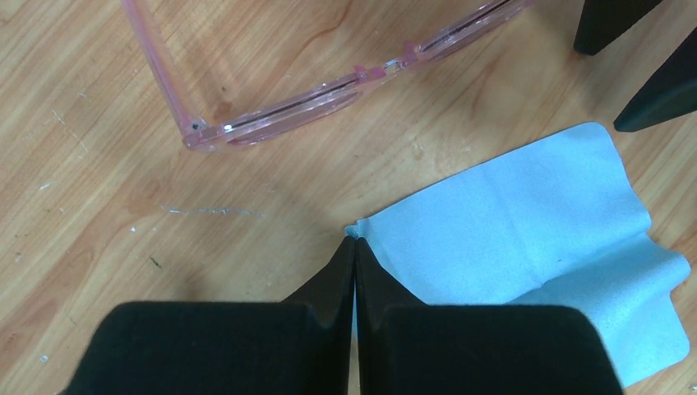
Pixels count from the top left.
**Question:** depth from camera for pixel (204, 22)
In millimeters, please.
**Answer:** 147 millimeters

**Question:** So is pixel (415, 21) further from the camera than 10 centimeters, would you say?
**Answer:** yes

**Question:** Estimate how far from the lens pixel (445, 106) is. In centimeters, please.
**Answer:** 15.2 centimeters

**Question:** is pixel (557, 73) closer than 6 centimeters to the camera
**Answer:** no

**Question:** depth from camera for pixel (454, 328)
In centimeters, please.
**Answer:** 3.2 centimeters

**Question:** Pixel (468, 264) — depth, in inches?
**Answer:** 6.1 inches

